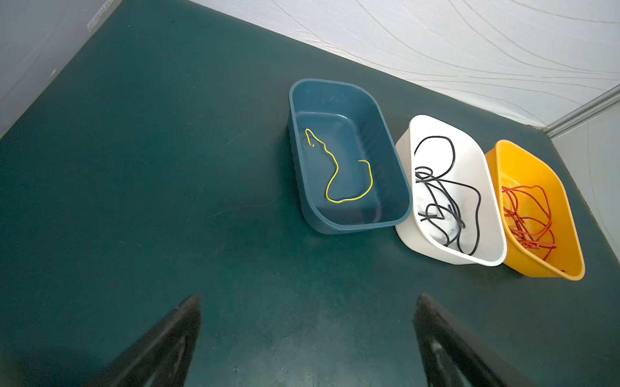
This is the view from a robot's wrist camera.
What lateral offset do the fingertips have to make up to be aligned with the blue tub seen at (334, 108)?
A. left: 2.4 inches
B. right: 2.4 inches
B.
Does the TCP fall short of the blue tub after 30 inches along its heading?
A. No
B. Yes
A.
